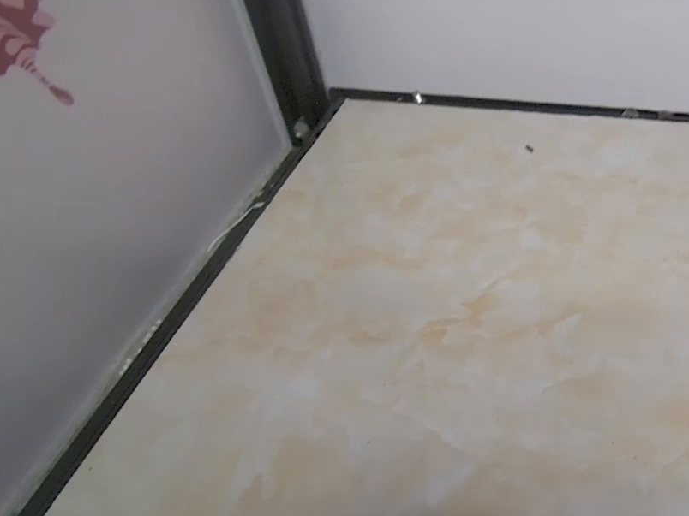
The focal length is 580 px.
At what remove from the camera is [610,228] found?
308 millimetres

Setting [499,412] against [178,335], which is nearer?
[499,412]

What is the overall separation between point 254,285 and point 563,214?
177 millimetres

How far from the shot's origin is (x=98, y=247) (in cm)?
36.4

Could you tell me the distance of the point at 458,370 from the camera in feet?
0.86

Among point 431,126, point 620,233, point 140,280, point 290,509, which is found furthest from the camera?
point 431,126

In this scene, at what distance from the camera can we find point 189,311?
1.109 ft

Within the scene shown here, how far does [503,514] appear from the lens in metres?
0.20

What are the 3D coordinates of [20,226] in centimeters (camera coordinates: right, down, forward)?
(-14.1, -1.0, 33.0)

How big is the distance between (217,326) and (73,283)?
79mm

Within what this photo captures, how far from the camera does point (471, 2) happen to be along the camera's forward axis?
1.463 ft

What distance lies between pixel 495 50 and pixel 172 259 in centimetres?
27.1

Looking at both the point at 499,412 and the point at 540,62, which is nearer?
the point at 499,412

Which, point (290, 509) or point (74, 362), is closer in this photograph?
point (290, 509)

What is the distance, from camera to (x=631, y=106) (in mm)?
423

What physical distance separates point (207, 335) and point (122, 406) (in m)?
0.05

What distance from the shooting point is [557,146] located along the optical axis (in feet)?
1.25

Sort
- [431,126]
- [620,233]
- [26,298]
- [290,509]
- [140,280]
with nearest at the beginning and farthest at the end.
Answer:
[290,509], [620,233], [26,298], [140,280], [431,126]

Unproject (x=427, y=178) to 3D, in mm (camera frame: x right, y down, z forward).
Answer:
(56, -48, 382)

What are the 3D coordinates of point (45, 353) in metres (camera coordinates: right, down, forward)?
(-0.138, 0.048, 0.337)

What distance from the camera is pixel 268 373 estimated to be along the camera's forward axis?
0.950 feet

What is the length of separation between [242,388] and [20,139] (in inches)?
5.80

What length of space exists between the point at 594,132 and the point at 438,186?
12.0 centimetres
